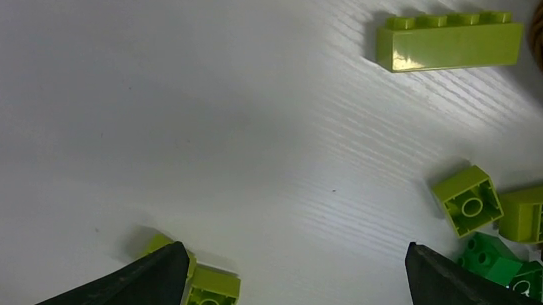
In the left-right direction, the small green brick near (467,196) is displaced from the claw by 0.101 metres right.
